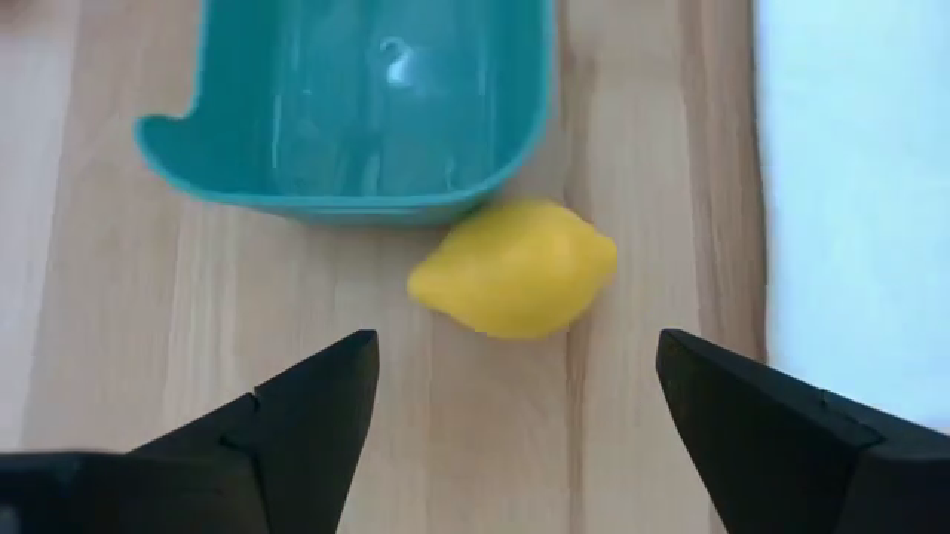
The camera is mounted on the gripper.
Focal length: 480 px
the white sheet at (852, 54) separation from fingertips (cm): 16.8
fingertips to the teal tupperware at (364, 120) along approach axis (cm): 8.6
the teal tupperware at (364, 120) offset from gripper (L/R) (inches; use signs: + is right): -2.0
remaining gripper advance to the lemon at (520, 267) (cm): 2.5
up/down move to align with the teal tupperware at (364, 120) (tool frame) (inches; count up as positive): 1.9
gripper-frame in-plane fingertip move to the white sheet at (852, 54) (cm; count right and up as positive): (12.3, 7.1)
